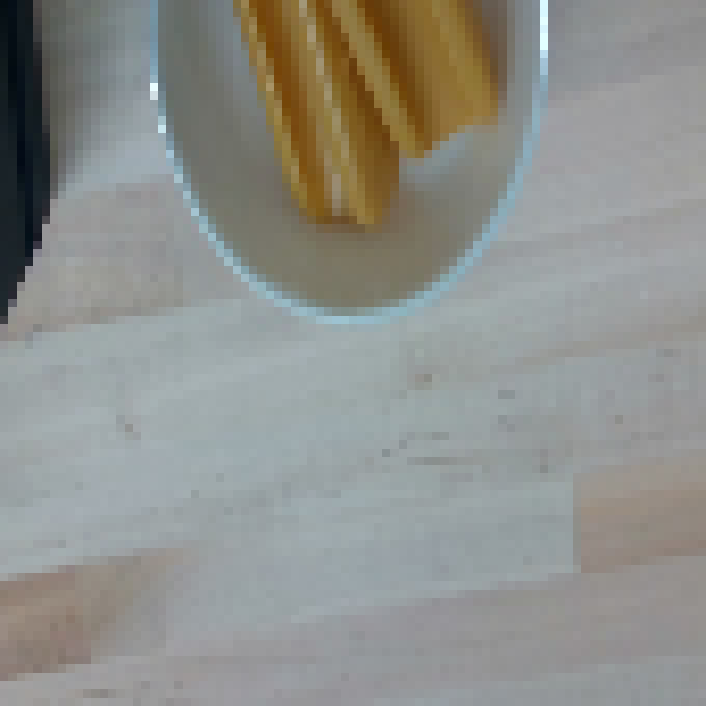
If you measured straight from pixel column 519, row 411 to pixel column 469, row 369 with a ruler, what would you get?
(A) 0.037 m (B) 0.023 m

(B)

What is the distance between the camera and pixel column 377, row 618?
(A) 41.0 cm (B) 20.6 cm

(A)

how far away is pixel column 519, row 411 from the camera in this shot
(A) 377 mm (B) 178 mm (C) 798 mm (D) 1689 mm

(A)

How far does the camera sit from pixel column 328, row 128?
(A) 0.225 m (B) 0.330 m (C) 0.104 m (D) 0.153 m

(B)

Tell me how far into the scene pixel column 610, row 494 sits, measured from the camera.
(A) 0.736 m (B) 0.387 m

(B)

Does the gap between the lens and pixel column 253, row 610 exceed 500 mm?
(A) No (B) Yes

(A)

